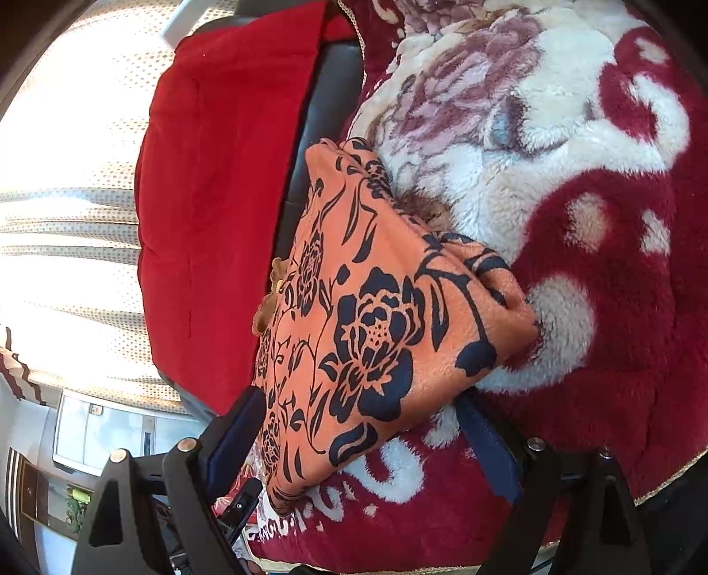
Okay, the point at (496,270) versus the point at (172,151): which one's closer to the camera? point at (496,270)
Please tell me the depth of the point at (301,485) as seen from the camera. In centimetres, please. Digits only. 18.2
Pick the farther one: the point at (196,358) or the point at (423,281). point at (196,358)
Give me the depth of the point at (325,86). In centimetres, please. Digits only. 33.0
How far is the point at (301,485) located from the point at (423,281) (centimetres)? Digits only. 18.7
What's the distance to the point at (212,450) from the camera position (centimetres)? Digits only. 7.3
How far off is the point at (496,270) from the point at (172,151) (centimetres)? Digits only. 67.9
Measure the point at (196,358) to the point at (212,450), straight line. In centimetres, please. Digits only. 89.8
